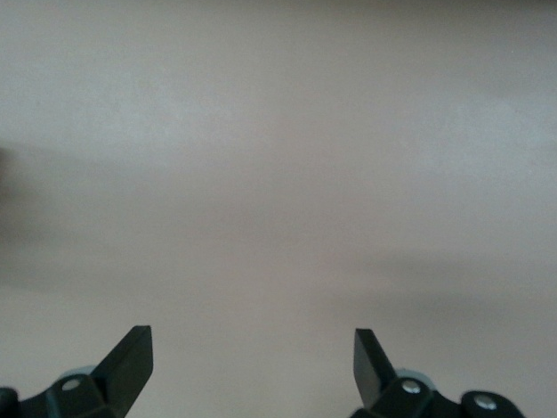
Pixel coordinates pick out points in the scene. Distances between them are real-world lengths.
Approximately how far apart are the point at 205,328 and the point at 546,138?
2.130 feet

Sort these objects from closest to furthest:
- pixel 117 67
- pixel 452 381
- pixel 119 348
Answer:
1. pixel 119 348
2. pixel 117 67
3. pixel 452 381

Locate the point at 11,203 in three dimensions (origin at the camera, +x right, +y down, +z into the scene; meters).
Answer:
(-0.460, -0.009, 0.589)

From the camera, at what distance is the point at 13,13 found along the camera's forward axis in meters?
0.554

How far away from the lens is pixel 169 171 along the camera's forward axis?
1.884 feet

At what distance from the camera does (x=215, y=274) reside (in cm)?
59.1

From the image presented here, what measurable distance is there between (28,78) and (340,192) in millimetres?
546

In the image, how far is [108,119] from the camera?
568 mm

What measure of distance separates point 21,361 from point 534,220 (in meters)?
0.929

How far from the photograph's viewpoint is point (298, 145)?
0.563 meters

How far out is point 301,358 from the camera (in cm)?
60.3

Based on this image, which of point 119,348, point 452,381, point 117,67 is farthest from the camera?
point 452,381

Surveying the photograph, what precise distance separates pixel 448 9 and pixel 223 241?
1.692ft

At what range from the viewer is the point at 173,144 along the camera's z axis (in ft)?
1.867

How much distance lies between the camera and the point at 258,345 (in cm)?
60.3

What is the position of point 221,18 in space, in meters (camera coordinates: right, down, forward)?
(-0.091, -0.302, 0.545)

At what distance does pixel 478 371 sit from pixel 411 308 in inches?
6.52

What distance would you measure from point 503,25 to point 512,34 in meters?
0.020

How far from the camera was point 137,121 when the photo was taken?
1.859 feet

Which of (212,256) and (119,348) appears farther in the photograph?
(212,256)

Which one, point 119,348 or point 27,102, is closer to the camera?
point 119,348

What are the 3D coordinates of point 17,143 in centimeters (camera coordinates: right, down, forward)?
(-44.0, -11.1, 57.6)

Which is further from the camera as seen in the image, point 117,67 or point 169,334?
point 169,334
